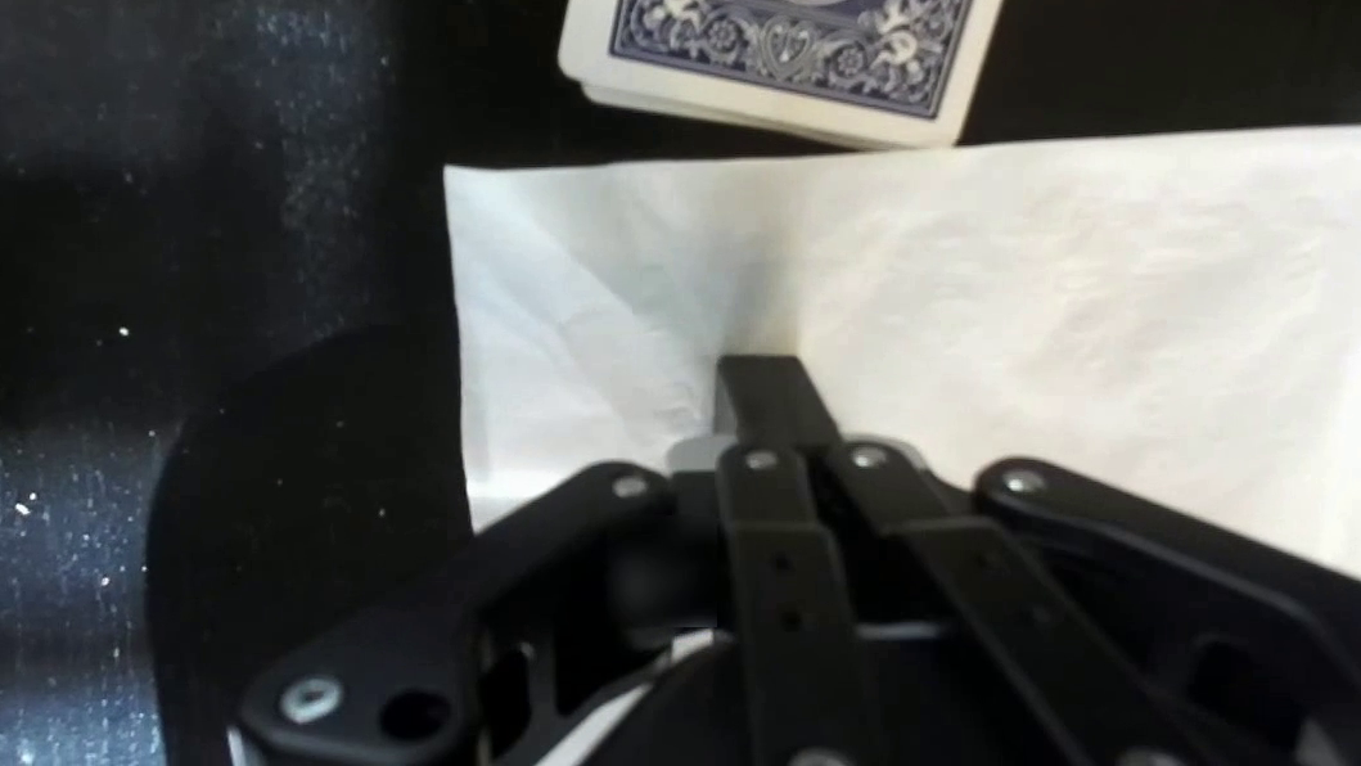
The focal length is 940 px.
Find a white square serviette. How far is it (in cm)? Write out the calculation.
Pixel: (1090, 305)
Edges: (463, 374), (1360, 340)
Span in the image = sqrt((1360 - 463)**2 + (374 - 340)**2) = 898 px
Real span ~ 16.3 cm
Distance = focal length * real span / span in the image = 940 * 16.3 / 898 = 17.1 cm
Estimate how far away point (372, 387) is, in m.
0.17
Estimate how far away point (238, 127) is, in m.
0.15
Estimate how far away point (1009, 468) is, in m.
0.12
